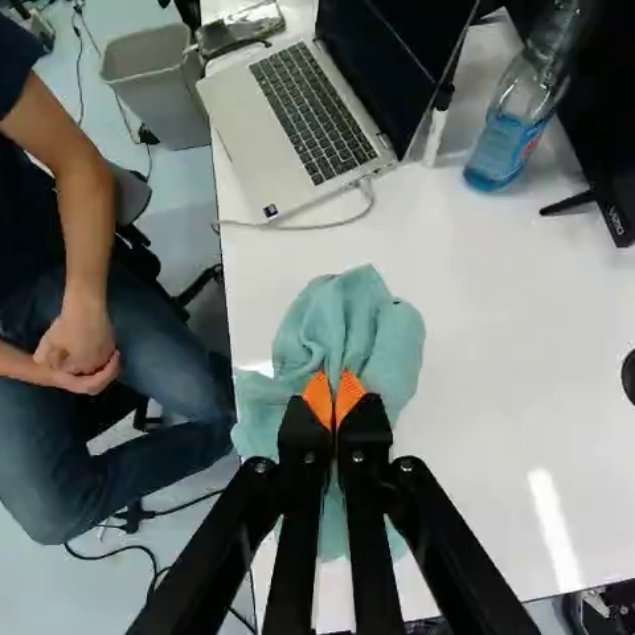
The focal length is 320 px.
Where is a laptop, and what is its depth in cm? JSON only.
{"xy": [323, 111], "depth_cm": 49.3}
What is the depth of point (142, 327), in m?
0.61
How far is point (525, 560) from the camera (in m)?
0.33
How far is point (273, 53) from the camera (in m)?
0.53
